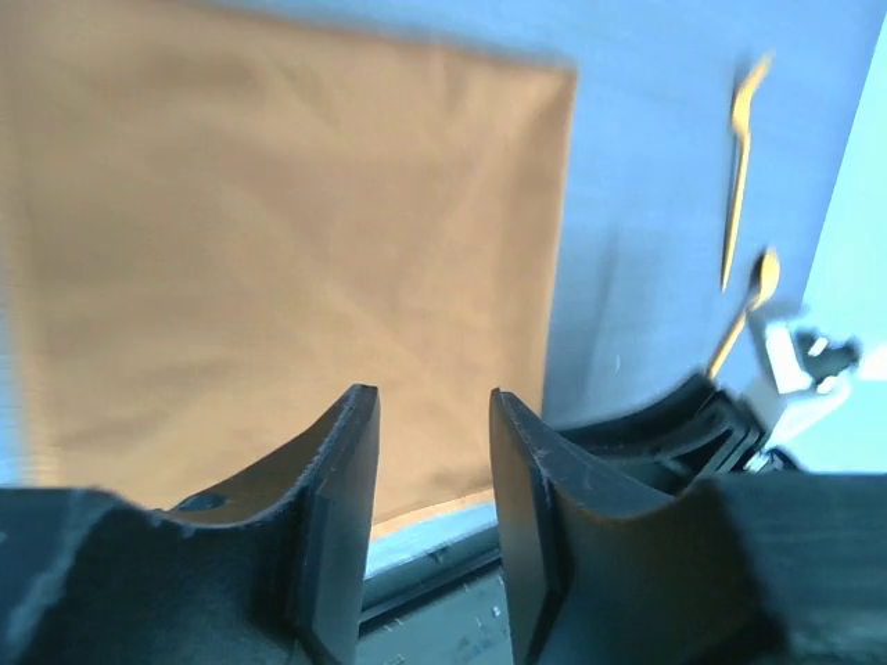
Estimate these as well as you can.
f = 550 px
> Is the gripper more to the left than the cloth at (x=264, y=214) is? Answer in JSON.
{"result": false}
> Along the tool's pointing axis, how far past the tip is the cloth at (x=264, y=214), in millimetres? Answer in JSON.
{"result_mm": 88}
